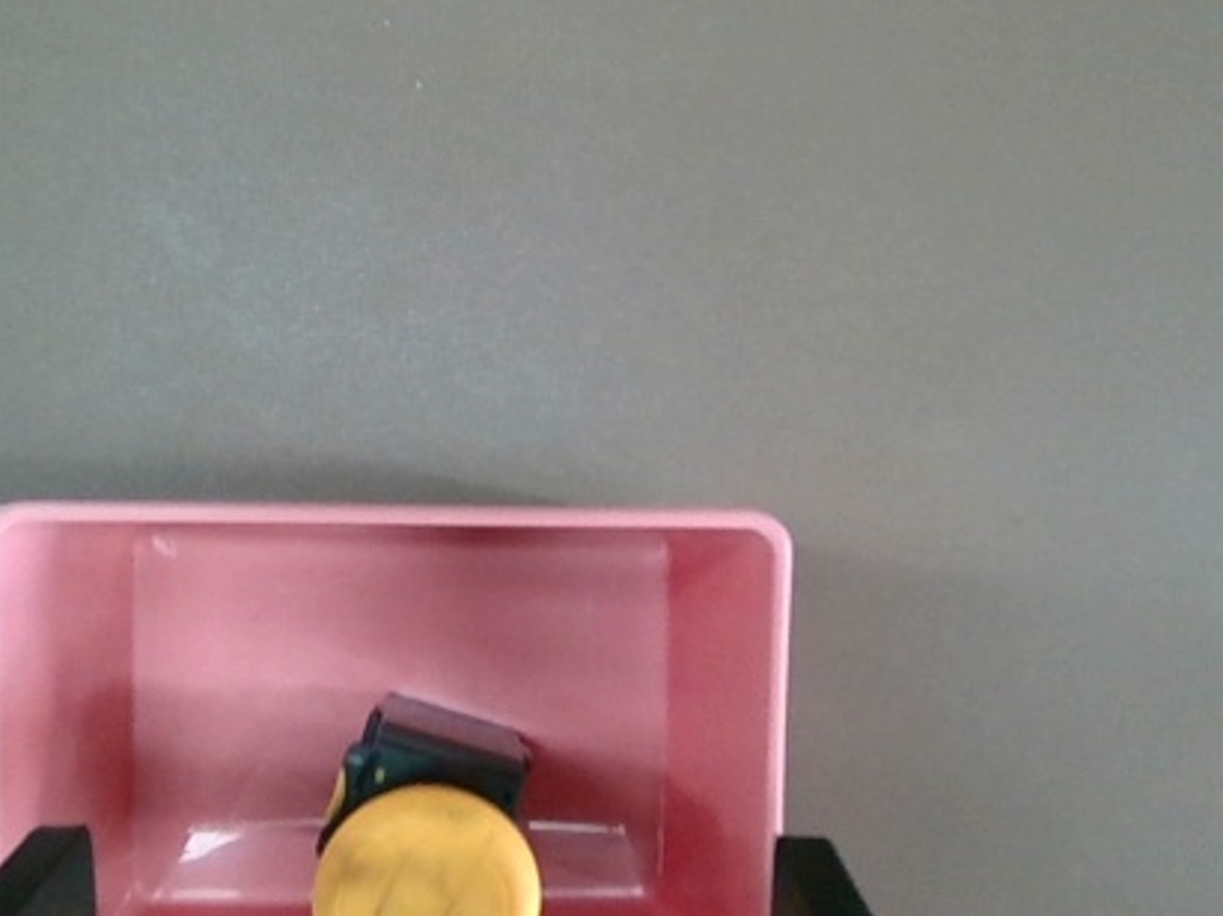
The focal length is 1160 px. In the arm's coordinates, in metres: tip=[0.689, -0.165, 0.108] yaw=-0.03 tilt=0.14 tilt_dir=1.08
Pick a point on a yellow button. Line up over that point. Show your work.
Yellow button: pixel (424, 896)
Where the gripper would land: (442, 791)
Gap right in the image ≈ -0.004 m
Gap up in the image ≈ -0.016 m
Image right, in the arm's axes = (cos(yaw), sin(yaw)) = (cos(-0.03), sin(-0.03)) = (1.000, -0.030)
Image up, in the arm's axes = (-sin(yaw), cos(yaw)) = (0.030, 1.000)
Move = gap right × image right + gap up × image up = -0.004 × (1.000, -0.030) + (-0.016) × (0.030, 1.000) = (-0.004, -0.016) m
Target = tip + move = (0.689, -0.165) + (-0.004, -0.016) = (0.685, -0.181) m
Length of the move = √((-0.004)² + (-0.016)²) = 0.016 m
Lined up before the move (within 0.02 m)? 0.016 < 0.02, so yes
